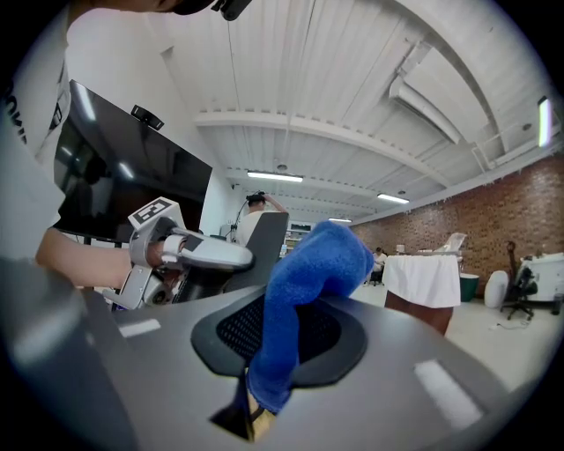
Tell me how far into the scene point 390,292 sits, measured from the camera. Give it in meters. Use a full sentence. Point 390,292 lies at roughly 0.594 m from the camera.
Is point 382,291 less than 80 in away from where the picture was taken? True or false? False.
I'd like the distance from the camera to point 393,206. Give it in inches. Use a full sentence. Point 393,206 has a depth from the camera of 159.0 in.
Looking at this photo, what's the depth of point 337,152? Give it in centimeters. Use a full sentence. Point 337,152 appears at a camera distance of 234.1 cm.
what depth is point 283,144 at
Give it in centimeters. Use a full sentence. The distance from the camera to point 283,144 is 231.3 cm.
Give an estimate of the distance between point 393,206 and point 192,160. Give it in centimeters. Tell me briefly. Straight-line distance, point 393,206 to point 192,160: 569.1 cm.
